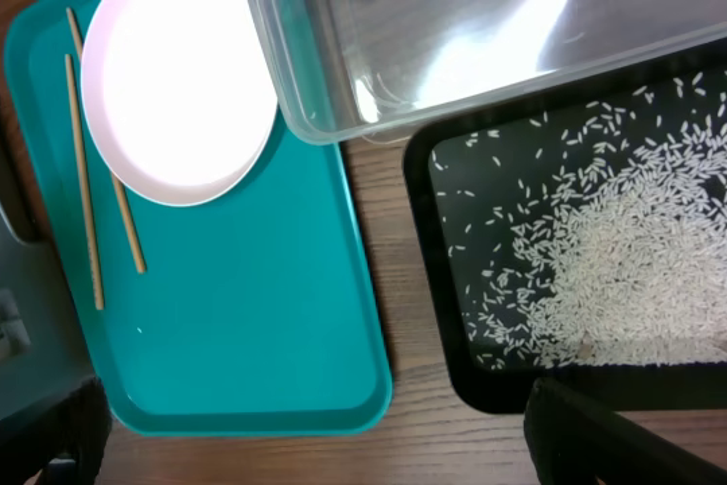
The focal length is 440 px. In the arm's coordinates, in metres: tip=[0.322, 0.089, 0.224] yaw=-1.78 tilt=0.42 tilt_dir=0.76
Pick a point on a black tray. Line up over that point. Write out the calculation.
Black tray: pixel (703, 385)
Spot straight below the gripper: (429, 230)
Offset right in the picture ≈ 0.163 m
Offset up in the picture ≈ -0.081 m
Picture right, in the arm's axes = (cos(yaw), sin(yaw)) = (cos(-1.78), sin(-1.78)) = (-0.208, -0.978)
Picture up, in the arm's axes = (-sin(yaw), cos(yaw)) = (0.978, -0.208)
Move = offset right × picture right + offset up × picture up = 0.163 × (-0.208, -0.978) + (-0.081) × (0.978, -0.208) = (-0.113, -0.143) m
Target = tip + move = (0.322, 0.089) + (-0.113, -0.143) = (0.209, -0.054) m
Length of the move = √((-0.113)² + (-0.143)²) = 0.182 m
Lined up before moving (within 0.02 m)? 0.182 ≥ 0.02, so no
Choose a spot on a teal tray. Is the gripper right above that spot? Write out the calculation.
Teal tray: pixel (233, 336)
Spot straight below the gripper: (429, 230)
Offset right in the picture ≈ -0.163 m
Offset up in the picture ≈ -0.106 m
Picture right, in the arm's axes = (cos(yaw), sin(yaw)) = (cos(-1.78), sin(-1.78)) = (-0.208, -0.978)
Picture up, in the arm's axes = (-sin(yaw), cos(yaw)) = (0.978, -0.208)
Move = offset right × picture right + offset up × picture up = -0.163 × (-0.208, -0.978) + (-0.106) × (0.978, -0.208) = (-0.070, 0.181) m
Target = tip + move = (0.322, 0.089) + (-0.070, 0.181) = (0.252, 0.270) m
Length of the move = √((-0.070)² + 0.181²) = 0.194 m
Lined up (within 0.02 m)? 0.194 ≥ 0.02, so no
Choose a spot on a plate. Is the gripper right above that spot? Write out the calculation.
Plate: pixel (179, 99)
Spot straight below the gripper: (429, 230)
Offset right in the picture ≈ -0.203 m
Offset up in the picture ≈ 0.096 m
Picture right, in the arm's axes = (cos(yaw), sin(yaw)) = (cos(-1.78), sin(-1.78)) = (-0.208, -0.978)
Picture up, in the arm's axes = (-sin(yaw), cos(yaw)) = (0.978, -0.208)
Move = offset right × picture right + offset up × picture up = -0.203 × (-0.208, -0.978) + 0.096 × (0.978, -0.208) = (0.136, 0.179) m
Target = tip + move = (0.322, 0.089) + (0.136, 0.179) = (0.458, 0.268) m
Length of the move = √(0.136² + 0.179²) = 0.225 m
Lined up (within 0.02 m)? 0.225 ≥ 0.02, so no
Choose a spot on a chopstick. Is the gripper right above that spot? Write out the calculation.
Chopstick: pixel (123, 194)
Spot straight below the gripper: (429, 230)
Offset right in the picture ≈ -0.273 m
Offset up in the picture ≈ 0.016 m
Picture right, in the arm's axes = (cos(yaw), sin(yaw)) = (cos(-1.78), sin(-1.78)) = (-0.208, -0.978)
Picture up, in the arm's axes = (-sin(yaw), cos(yaw)) = (0.978, -0.208)
Move = offset right × picture right + offset up × picture up = -0.273 × (-0.208, -0.978) + 0.016 × (0.978, -0.208) = (0.072, 0.264) m
Target = tip + move = (0.322, 0.089) + (0.072, 0.264) = (0.394, 0.353) m
Length of the move = √(0.072² + 0.264²) = 0.274 m
Lined up (within 0.02 m)? 0.274 ≥ 0.02, so no
